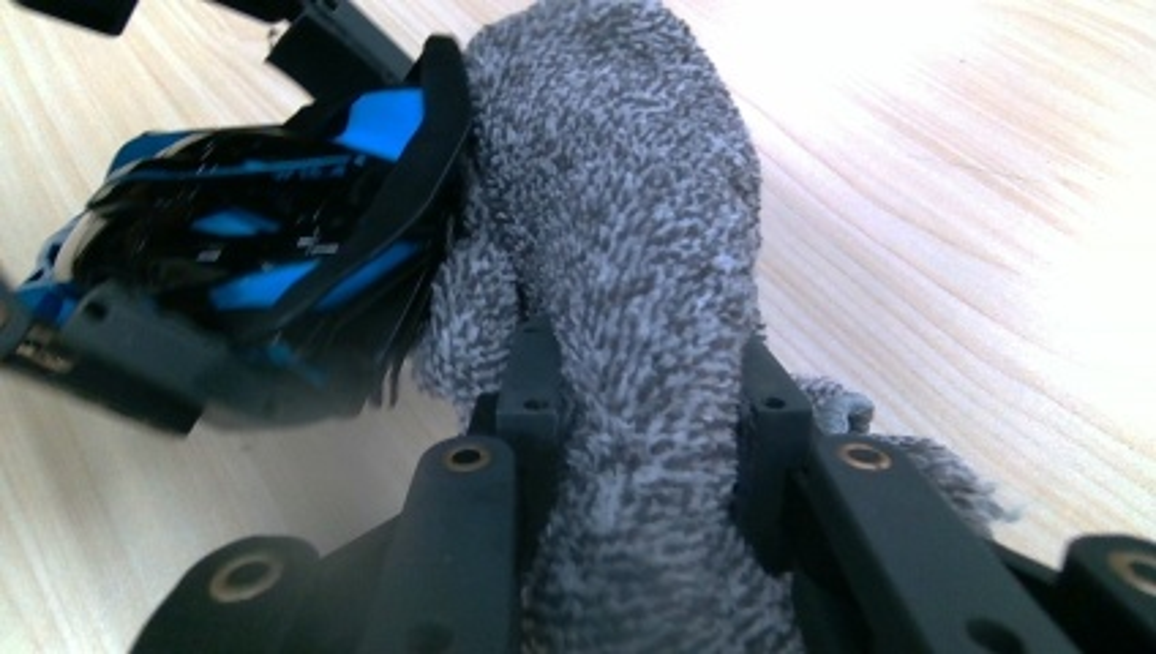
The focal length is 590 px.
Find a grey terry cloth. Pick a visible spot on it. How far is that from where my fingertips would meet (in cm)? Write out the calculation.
Where the fingertips would meet: pixel (624, 360), depth ~ 11.2 cm
Grey terry cloth: pixel (612, 241), depth ~ 8.2 cm
Forward = object depth - fingertip depth = 8.2 - 11.2 = -3.0 cm
Right of the fingertips ~ -0.4 cm
Down from the fingertips ~ -1.8 cm
Straight-line distance = sqrt(forward**2 + right**2 + down**2) = sqrt((-3.0)**2 + (-0.4)**2 + (-1.8)**2) = 3.5 cm
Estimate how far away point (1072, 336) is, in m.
0.185
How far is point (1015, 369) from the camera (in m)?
0.182
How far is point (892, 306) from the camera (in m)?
0.194
